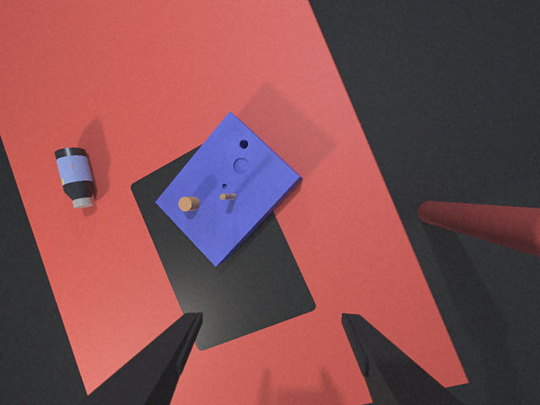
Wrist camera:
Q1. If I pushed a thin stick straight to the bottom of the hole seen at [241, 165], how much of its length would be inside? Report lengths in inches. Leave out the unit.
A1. 0.2

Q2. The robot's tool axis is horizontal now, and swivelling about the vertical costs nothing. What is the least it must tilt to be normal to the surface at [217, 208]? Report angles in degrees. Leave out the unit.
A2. 90

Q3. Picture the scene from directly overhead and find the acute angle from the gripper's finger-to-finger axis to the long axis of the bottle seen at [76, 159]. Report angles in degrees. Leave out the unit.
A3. 74

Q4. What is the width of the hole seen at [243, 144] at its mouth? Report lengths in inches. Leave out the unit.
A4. 0.6

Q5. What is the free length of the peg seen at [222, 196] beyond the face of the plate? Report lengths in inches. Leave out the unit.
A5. 1.7

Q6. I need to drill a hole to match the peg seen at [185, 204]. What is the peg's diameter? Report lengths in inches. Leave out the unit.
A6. 0.9

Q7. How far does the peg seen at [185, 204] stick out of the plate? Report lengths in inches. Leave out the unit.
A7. 1.0

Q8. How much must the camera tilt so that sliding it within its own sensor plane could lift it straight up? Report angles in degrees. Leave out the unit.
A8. 77

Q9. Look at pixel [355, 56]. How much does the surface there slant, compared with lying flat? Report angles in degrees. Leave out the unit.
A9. 0

